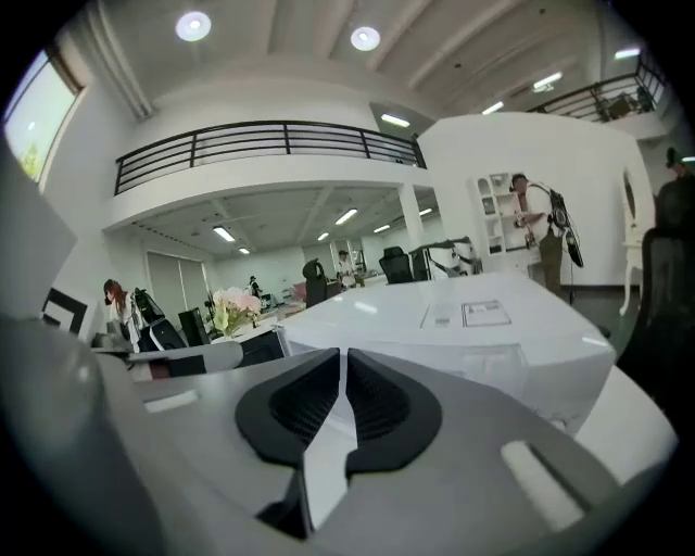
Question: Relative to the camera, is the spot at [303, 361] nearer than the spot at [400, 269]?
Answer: Yes

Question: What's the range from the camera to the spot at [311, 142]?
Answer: ~78.4 inches

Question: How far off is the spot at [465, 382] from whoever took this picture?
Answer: ~2.5 inches

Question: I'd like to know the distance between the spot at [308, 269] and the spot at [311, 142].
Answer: ~79.3 inches

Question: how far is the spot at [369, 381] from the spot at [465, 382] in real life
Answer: ~2.0 inches

